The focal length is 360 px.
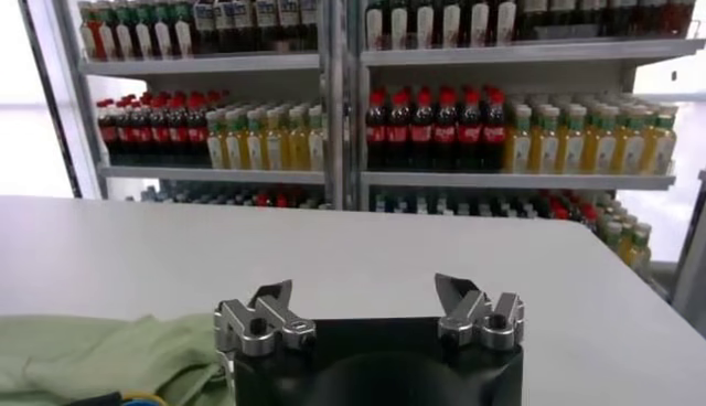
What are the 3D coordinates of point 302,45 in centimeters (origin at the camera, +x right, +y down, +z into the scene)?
(-16.9, -49.4, 112.2)

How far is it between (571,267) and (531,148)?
2.283ft

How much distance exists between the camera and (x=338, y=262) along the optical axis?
0.484 m

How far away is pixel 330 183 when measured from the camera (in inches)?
42.42

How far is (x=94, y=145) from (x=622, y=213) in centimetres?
252.1

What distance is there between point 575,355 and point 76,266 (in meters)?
0.603

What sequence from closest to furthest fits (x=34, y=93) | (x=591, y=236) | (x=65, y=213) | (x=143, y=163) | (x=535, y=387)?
(x=535, y=387), (x=591, y=236), (x=65, y=213), (x=143, y=163), (x=34, y=93)

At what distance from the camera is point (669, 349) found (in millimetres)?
323

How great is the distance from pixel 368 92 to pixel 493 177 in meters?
0.457

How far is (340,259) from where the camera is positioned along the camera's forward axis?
0.487m

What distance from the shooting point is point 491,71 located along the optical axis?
50.35 inches

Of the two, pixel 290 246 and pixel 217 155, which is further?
pixel 217 155

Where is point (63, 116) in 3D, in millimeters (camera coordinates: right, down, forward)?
(-1645, -493, 2005)

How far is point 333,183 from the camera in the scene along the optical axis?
107.1 centimetres

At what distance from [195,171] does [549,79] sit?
4.213 ft

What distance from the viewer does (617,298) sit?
39.1 cm

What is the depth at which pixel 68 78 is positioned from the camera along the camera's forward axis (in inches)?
75.59

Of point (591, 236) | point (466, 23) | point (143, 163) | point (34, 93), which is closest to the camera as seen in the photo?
point (591, 236)

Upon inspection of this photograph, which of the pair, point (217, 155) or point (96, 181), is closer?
point (217, 155)

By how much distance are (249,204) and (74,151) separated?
147.9cm

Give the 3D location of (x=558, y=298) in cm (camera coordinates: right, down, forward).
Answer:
(22.3, 10.4, 39.6)

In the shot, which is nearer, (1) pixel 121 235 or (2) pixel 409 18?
(1) pixel 121 235

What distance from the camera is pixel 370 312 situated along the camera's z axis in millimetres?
384
